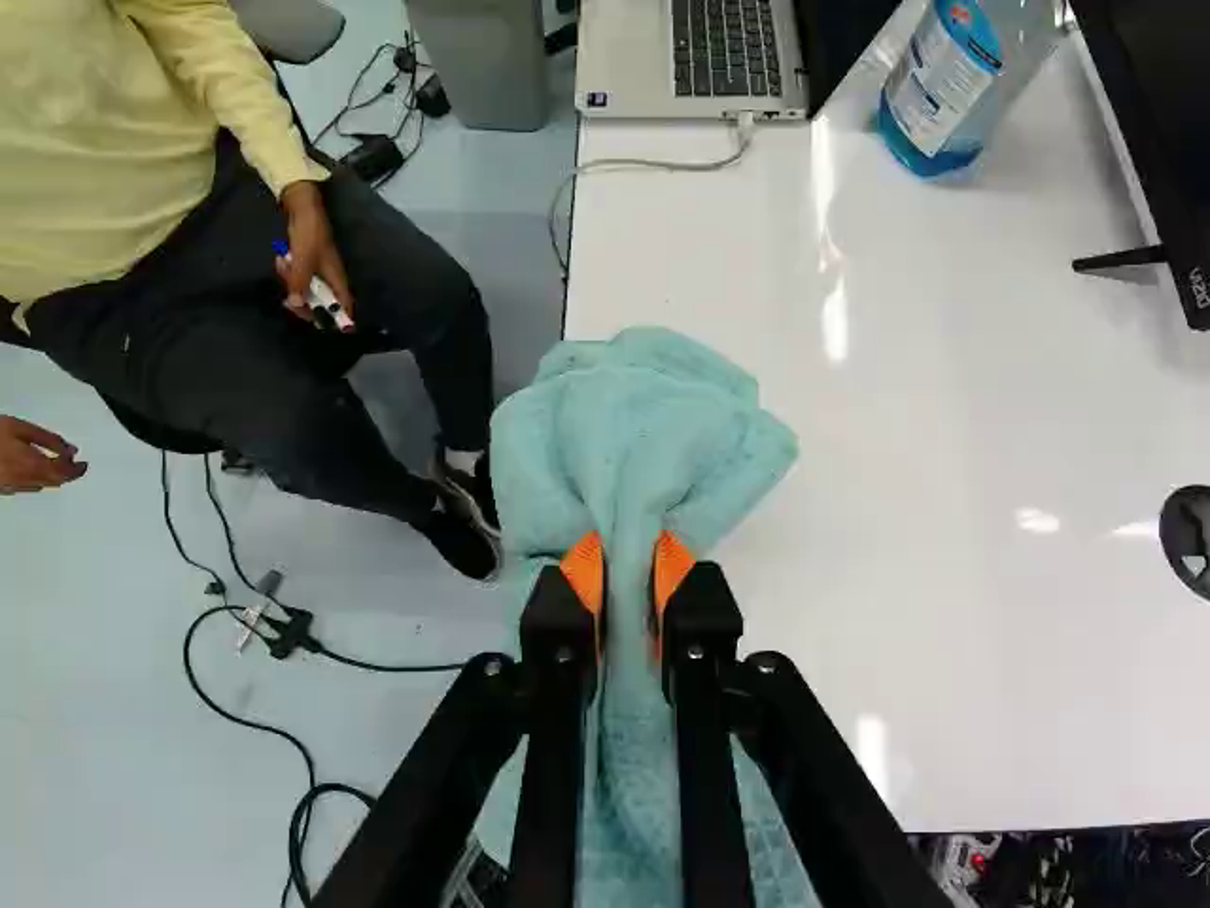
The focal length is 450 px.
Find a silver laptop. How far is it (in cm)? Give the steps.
Pixel: (645, 65)
Edge pixels: (577, 60), (802, 60)
Apparent span = 802 - 577 = 225 px
Actual span ≈ 22.1 cm
Depth = focal length · actual span / apparent span = 450 · 22.1 / 225 = 44.2 cm
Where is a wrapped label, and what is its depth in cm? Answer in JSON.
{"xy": [942, 80], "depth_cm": 35.2}
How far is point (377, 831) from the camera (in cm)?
8.6
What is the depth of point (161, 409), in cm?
58.1
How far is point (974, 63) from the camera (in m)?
0.33
